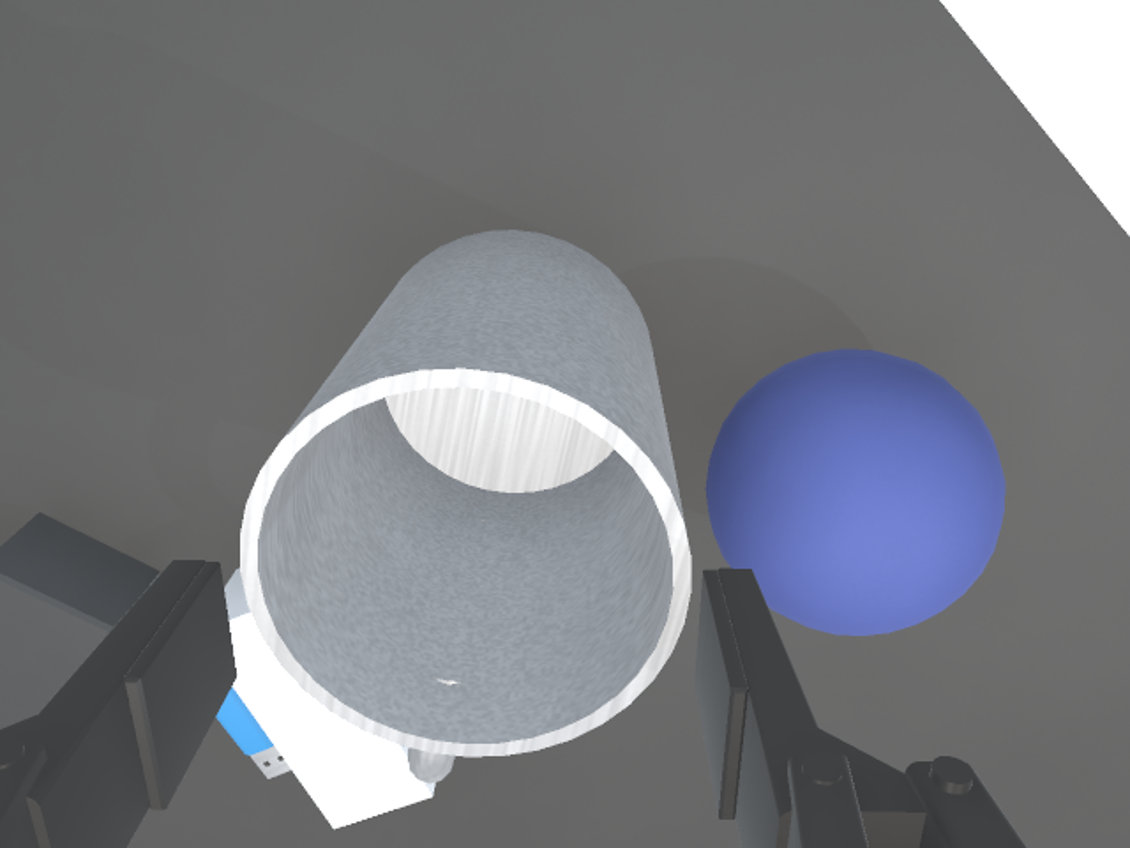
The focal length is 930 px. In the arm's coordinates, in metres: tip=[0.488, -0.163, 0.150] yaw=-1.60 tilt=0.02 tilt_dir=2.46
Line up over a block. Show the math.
Block: pixel (57, 608)
Going straight down, the gripper lands at: (509, 406)
Error right in the image ≈ -0.119 m
Error up in the image ≈ -0.048 m
Image right, in the arm's axes = (cos(yaw), sin(yaw)) = (cos(-1.60), sin(-1.60)) = (-0.029, -1.000)
Image up, in the arm's axes = (-sin(yaw), cos(yaw)) = (1.000, -0.029)
Move = error right × image right + error up × image up = -0.119 × (-0.029, -1.000) + (-0.048) × (1.000, -0.029) = (-0.045, 0.120) m
Target = tip + move = (0.488, -0.163) + (-0.045, 0.120) = (0.443, -0.043) m
Length of the move = √((-0.045)² + 0.120²) = 0.128 m
Already lined up (within 0.02 m)? 0.128 ≥ 0.02, so no
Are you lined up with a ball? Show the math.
Ball: pixel (857, 492)
Going straight down, the gripper lands at: (509, 406)
Error right in the image ≈ 0.076 m
Error up in the image ≈ 0.007 m (measured parallel to the ground, though from here the point appears below the landing spot)
Image right, in the arm's axes = (cos(yaw), sin(yaw)) = (cos(-1.60), sin(-1.60)) = (-0.029, -1.000)
Image up, in the arm's axes = (-sin(yaw), cos(yaw)) = (1.000, -0.029)
Move = error right × image right + error up × image up = 0.076 × (-0.029, -1.000) + 0.007 × (1.000, -0.029) = (0.005, -0.076) m
Target = tip + move = (0.488, -0.163) + (0.005, -0.076) = (0.493, -0.239) m
Length of the move = √(0.005² + (-0.076)²) = 0.076 m
Lined up (within 0.02 m)? 0.076 ≥ 0.02, so no
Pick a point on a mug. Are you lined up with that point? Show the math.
Mug: pixel (477, 511)
Going straight down, the gripper lands at: (509, 406)
Error right in the image ≈ -0.008 m
Error up in the image ≈ -0.024 m
Image right, in the arm's axes = (cos(yaw), sin(yaw)) = (cos(-1.60), sin(-1.60)) = (-0.029, -1.000)
Image up, in the arm's axes = (-sin(yaw), cos(yaw)) = (1.000, -0.029)
Move = error right × image right + error up × image up = -0.008 × (-0.029, -1.000) + (-0.024) × (1.000, -0.029) = (-0.024, 0.009) m
Target = tip + move = (0.488, -0.163) + (-0.024, 0.009) = (0.464, -0.154) m
Length of the move = √((-0.024)² + 0.009²) = 0.026 m
Lined up (within 0.02 m)? 0.026 ≥ 0.02, so no
